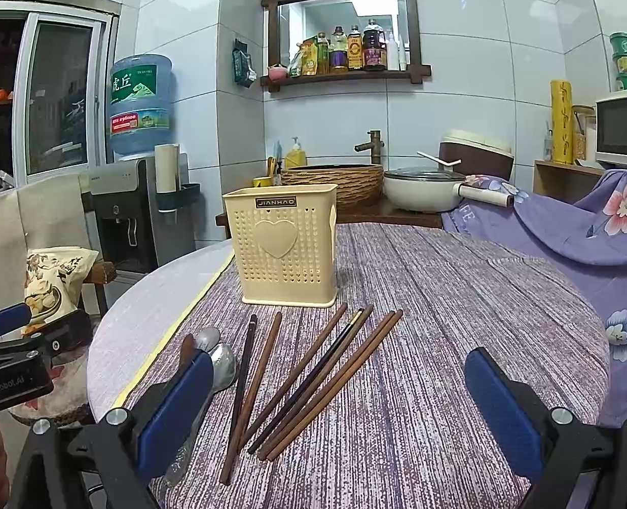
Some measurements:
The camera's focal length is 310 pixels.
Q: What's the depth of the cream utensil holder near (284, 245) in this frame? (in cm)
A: 39 centimeters
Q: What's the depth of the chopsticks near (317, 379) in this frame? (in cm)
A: 27 centimeters
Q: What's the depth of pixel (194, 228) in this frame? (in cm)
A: 125 centimeters
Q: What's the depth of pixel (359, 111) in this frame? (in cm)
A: 129 centimeters
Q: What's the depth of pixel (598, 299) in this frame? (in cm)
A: 46 centimeters
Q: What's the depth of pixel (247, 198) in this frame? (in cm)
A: 38 centimeters
